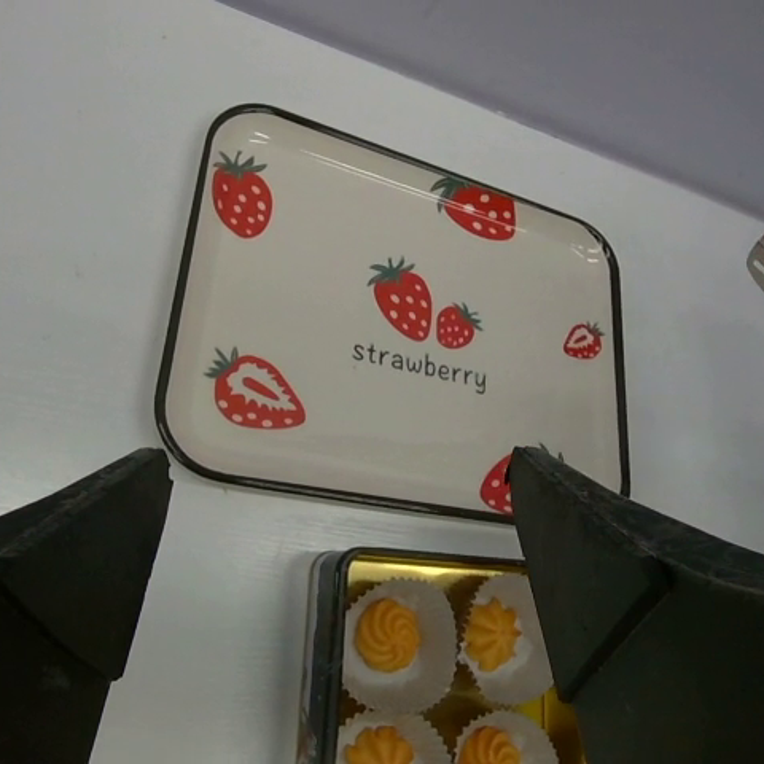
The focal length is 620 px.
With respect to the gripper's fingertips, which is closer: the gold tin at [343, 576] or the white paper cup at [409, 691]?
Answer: The gold tin
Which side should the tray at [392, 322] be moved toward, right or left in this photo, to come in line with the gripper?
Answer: Left
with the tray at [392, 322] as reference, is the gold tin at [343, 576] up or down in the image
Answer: Down
